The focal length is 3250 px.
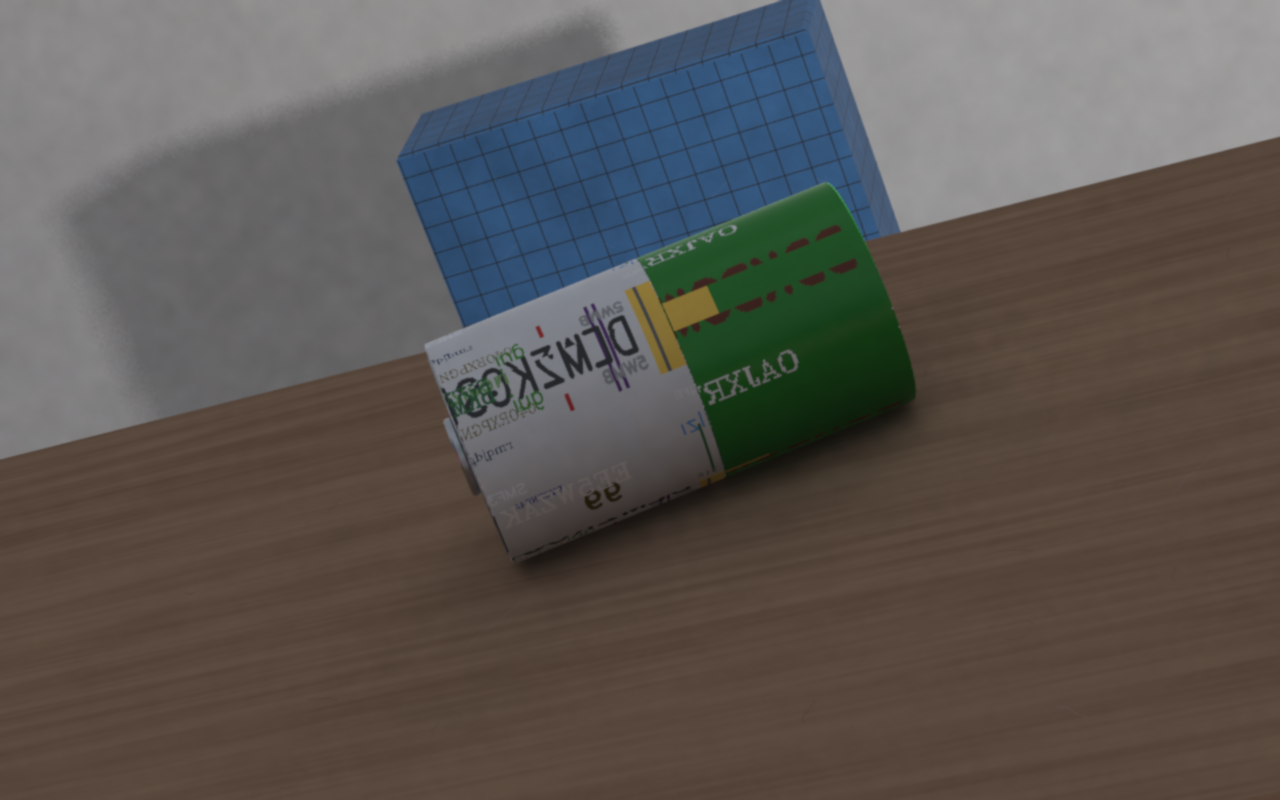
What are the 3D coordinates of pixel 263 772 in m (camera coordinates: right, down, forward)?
(-0.049, 0.048, 0.420)

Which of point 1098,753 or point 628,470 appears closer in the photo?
point 1098,753

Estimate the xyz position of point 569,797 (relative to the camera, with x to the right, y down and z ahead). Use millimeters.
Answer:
(-8, 47, 383)

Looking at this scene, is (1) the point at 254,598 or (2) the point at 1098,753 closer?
(2) the point at 1098,753

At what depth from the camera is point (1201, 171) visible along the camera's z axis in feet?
1.642

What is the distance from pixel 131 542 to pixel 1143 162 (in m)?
2.688

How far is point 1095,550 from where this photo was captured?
39.4cm

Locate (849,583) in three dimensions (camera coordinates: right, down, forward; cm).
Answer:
(2.6, 2.3, 41.0)

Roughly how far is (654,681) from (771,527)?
0.039 meters

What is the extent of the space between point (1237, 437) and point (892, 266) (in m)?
0.110

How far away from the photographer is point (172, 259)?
345.0cm

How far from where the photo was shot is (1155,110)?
3.107m

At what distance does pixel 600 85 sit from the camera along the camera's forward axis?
2.457 m

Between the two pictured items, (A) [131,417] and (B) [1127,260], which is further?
(A) [131,417]

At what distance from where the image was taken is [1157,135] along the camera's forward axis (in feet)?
10.228

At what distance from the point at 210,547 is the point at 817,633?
0.445ft

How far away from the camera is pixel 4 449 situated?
361.1 centimetres

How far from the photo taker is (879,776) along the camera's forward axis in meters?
0.362

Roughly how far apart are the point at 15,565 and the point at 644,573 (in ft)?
0.450

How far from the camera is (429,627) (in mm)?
444

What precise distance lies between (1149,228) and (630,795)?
15.1cm

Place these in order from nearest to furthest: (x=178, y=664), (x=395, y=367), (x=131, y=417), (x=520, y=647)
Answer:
1. (x=520, y=647)
2. (x=178, y=664)
3. (x=395, y=367)
4. (x=131, y=417)

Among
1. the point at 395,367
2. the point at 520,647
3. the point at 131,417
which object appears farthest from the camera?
the point at 131,417
